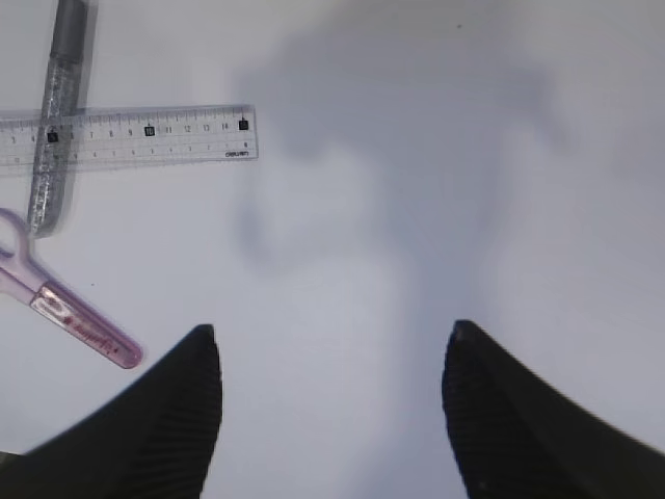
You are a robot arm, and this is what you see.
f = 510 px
To aim straight at the silver glue pen, how far up or down in the tool frame should the gripper travel?
Up by 35 mm.

For alignment with the ruler, how should the TCP move across and up or down in its own frame?
Left by 117 mm, then up by 2 mm.

Tell the distance of the fingers tips to the pink scissors.
251 mm.

Where along the depth axis is the silver glue pen, counting from the camera?
273 mm.

